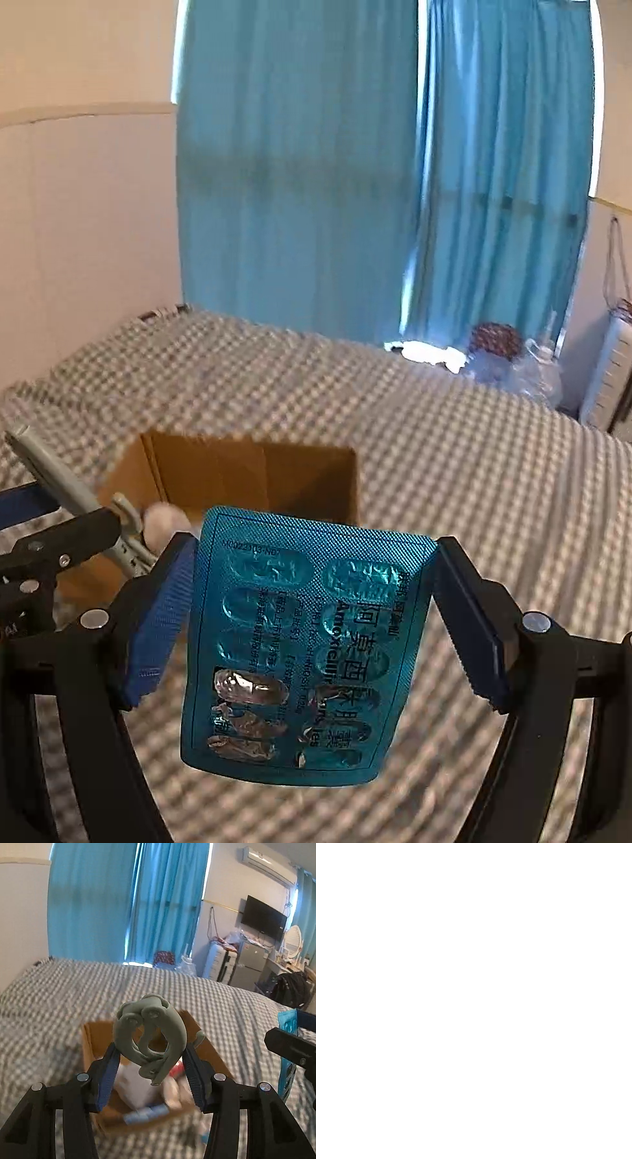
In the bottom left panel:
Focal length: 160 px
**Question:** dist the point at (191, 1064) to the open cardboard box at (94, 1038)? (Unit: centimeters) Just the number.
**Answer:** 22.5

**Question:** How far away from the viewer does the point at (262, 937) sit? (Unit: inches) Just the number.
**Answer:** 68.0

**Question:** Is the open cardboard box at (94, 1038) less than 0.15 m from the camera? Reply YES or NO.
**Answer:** NO

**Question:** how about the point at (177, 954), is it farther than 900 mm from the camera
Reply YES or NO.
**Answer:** YES

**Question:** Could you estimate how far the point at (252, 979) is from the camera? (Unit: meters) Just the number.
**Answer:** 1.723

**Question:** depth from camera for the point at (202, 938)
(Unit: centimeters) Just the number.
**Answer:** 193.0

